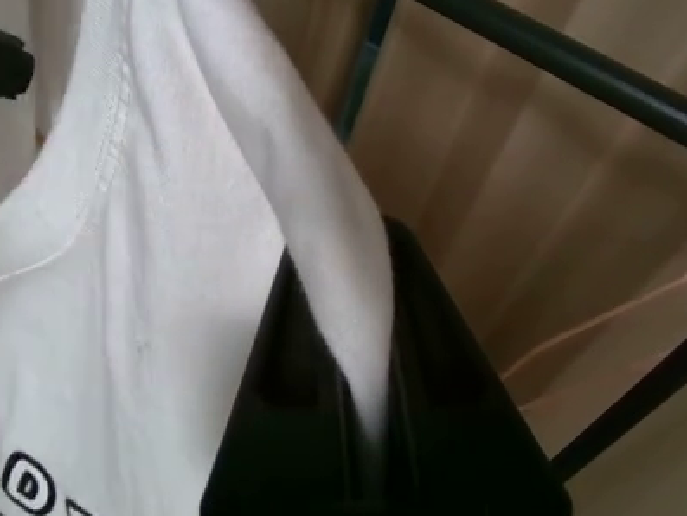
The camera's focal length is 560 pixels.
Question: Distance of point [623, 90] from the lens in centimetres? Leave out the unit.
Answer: 30.9

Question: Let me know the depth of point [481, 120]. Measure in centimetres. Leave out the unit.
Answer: 59.7

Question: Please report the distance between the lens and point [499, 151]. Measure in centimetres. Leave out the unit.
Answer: 60.7

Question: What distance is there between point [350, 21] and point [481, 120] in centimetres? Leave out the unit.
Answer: 18.0

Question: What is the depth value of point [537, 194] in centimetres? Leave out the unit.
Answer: 60.9

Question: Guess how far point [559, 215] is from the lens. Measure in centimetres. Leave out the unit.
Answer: 60.9

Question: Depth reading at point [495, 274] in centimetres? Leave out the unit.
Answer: 69.8

